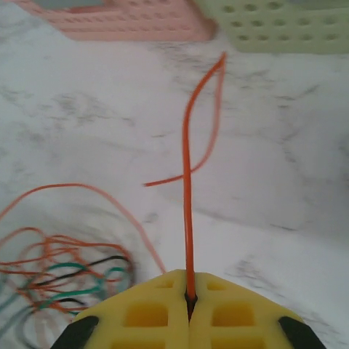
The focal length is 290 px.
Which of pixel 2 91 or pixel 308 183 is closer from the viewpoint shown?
pixel 308 183

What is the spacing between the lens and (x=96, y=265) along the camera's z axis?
9.97 inches

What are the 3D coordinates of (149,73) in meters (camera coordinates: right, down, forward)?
(-0.024, -0.097, 0.275)

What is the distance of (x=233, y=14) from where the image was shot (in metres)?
0.180

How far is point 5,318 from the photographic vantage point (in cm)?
29.7

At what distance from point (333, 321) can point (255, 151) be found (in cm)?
11.7

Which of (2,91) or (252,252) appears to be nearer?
(252,252)

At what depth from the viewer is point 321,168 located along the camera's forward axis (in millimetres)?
181

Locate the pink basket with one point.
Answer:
(116, 22)

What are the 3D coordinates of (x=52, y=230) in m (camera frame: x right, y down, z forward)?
(-0.121, 0.056, 0.291)

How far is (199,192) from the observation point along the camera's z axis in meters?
0.220

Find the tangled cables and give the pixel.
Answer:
(58, 279)

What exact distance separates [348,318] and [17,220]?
320mm

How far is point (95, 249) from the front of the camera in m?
0.259

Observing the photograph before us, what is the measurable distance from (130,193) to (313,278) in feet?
0.511

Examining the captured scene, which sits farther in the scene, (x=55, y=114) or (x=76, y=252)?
(x=55, y=114)

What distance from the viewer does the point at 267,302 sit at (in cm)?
7.0

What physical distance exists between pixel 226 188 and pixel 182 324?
0.507 feet

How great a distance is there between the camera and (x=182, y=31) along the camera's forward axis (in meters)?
0.241
